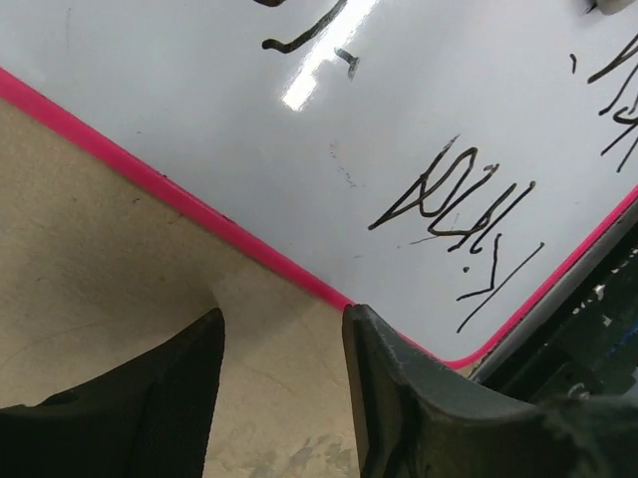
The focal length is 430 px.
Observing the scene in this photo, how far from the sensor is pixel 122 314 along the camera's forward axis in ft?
0.443

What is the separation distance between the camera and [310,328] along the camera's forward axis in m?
0.170

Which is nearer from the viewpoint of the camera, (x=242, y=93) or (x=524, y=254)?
(x=242, y=93)

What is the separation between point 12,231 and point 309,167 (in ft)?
0.275

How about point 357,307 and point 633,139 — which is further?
point 633,139

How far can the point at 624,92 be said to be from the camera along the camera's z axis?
17.4 centimetres

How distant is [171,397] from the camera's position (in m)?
0.086

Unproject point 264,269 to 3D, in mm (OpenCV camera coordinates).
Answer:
(-19, 11, 148)

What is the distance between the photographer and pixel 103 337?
0.136 meters

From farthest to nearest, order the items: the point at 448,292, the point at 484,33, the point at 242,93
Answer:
the point at 448,292, the point at 484,33, the point at 242,93

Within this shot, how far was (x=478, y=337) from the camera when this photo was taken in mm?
214

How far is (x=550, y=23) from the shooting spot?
14.4cm

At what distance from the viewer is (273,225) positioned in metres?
0.139

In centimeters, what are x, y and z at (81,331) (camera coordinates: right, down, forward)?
(-7.5, 2.9, 13.2)

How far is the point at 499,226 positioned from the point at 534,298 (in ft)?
0.197

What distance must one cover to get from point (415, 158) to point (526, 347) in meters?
0.162

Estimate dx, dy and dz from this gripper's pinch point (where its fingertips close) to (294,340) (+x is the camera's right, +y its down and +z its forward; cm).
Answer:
(0.0, 1.5, 2.2)

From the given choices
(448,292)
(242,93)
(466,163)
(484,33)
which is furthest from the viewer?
(448,292)

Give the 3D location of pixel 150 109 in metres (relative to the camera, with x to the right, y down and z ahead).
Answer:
(-0.043, -0.033, 0.109)

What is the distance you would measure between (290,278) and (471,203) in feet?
0.252

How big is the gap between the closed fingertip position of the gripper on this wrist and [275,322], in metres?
0.017

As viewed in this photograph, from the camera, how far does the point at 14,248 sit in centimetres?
11.4

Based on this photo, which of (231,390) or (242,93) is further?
(231,390)

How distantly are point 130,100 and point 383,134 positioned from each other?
75 mm

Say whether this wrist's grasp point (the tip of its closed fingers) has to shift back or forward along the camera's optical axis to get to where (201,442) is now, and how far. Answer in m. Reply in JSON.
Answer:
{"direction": "back", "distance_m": 0.037}

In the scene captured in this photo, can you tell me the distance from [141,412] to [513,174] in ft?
0.511

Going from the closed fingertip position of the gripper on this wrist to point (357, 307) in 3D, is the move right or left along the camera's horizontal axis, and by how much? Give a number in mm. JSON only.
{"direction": "right", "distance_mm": 23}
